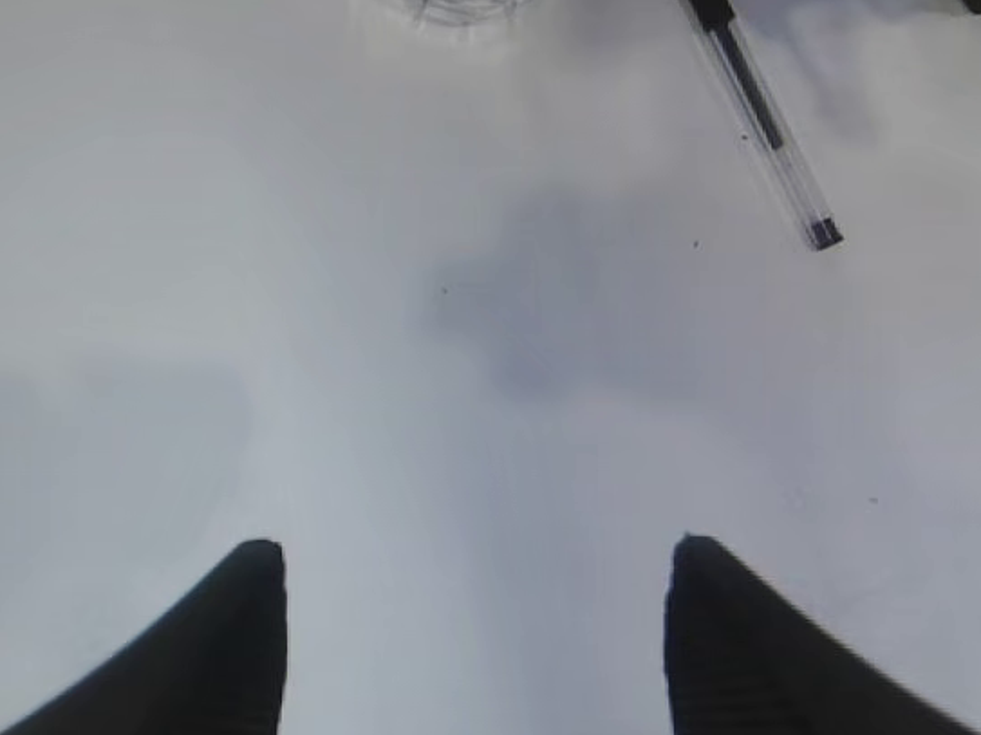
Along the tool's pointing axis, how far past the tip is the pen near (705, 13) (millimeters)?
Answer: 221 mm.
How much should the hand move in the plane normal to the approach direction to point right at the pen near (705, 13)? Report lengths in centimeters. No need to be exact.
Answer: 8 cm to the right; 8 cm up.
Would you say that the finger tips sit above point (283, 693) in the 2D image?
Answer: Yes.
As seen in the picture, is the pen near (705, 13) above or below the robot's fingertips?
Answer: Above.
